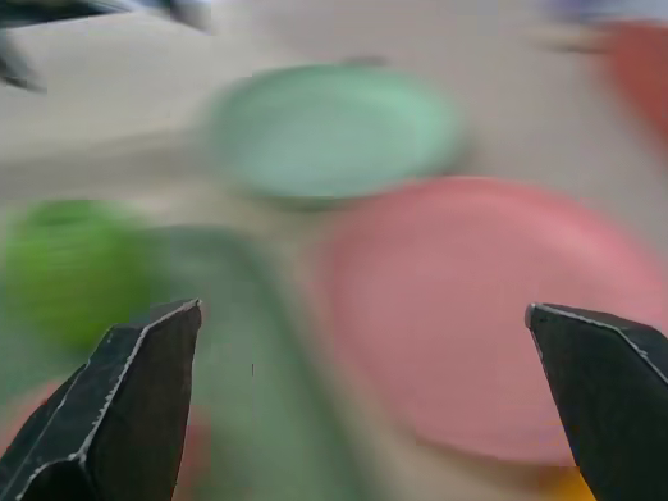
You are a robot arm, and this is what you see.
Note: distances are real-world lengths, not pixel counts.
* **Euclidean the point at column 406, row 117–the point at column 588, row 286:** 21.9cm
* **the point at column 609, row 450 distance from the point at column 278, row 294:** 22.1cm
* **depth to the point at column 608, row 478:** 7.6cm
